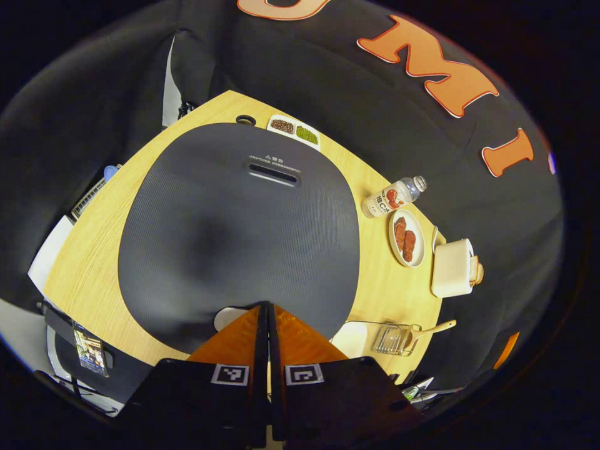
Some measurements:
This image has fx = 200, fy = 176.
As for the surface at (276, 318) and the surface at (323, 115), the farther away is the surface at (323, 115).
In the depth comparison of the surface at (262, 252) and the surface at (362, 182), the closer one is the surface at (262, 252).
The surface at (338, 329) sits sixteen centimetres from the camera.
From the camera, the surface at (149, 138) is more distant than the surface at (173, 236) by sixty-four centimetres.
The estimated distance from the surface at (276, 318) to the surface at (262, 252) is six centimetres.
